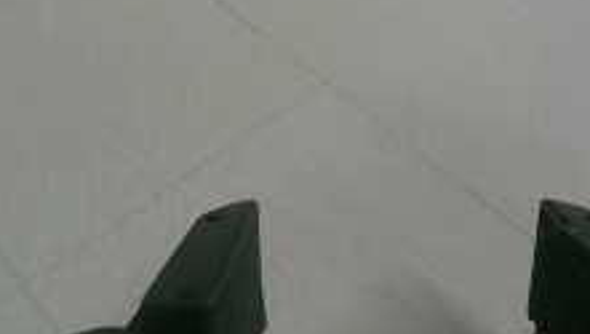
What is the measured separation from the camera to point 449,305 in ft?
0.408

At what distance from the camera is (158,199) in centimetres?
14.6

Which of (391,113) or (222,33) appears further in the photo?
(222,33)

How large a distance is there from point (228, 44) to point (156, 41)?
22 mm

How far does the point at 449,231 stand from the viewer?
136mm

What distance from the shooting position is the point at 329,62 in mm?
173

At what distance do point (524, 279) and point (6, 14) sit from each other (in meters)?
0.171

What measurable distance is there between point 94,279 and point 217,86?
2.51 inches

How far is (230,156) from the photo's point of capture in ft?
0.501

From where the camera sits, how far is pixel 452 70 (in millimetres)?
168

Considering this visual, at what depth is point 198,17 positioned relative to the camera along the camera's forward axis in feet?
0.615

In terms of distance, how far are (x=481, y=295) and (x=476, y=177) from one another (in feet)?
0.108

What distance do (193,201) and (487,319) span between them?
0.245 ft

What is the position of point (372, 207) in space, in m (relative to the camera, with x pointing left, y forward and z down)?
(-0.019, 0.141, 0.010)

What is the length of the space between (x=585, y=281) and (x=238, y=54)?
12.4cm

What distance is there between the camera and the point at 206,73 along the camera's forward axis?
0.172 metres

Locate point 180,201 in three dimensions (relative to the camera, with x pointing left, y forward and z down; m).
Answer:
(0.028, 0.145, 0.009)

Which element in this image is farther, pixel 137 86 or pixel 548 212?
pixel 137 86

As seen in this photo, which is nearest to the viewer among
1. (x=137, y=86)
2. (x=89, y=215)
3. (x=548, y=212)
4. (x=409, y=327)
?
(x=548, y=212)

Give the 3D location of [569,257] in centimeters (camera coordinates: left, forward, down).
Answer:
(-4.1, 8.2, 1.3)

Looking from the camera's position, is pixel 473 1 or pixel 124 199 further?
pixel 473 1

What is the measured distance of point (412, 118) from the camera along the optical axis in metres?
0.158

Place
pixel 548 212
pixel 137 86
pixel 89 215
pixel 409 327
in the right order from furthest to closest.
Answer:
pixel 137 86 → pixel 89 215 → pixel 409 327 → pixel 548 212
